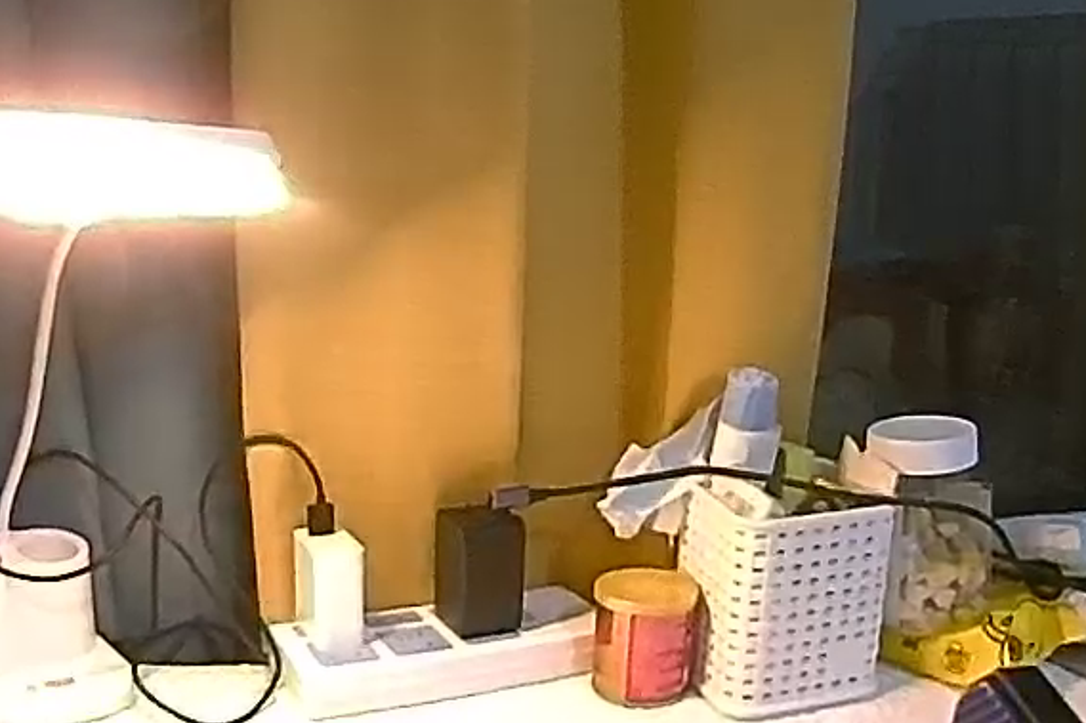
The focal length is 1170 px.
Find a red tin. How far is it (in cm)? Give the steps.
Pixel: (642, 636)
Opposite edges: (647, 567), (647, 706)
Apparent span = 706 - 567 = 139 px
Physical span: about 7.5 cm
Distance = focal length * physical span / apparent span = 1170 * 7.5 / 139 = 63.1 cm
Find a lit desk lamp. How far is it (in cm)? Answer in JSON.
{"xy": [109, 165], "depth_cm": 44.3}
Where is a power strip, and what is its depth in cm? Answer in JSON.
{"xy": [432, 655], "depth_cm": 60.2}
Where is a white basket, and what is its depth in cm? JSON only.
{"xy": [783, 592], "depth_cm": 56.9}
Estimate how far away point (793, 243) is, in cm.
60.5
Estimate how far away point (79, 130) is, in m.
0.423
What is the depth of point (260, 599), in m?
0.634
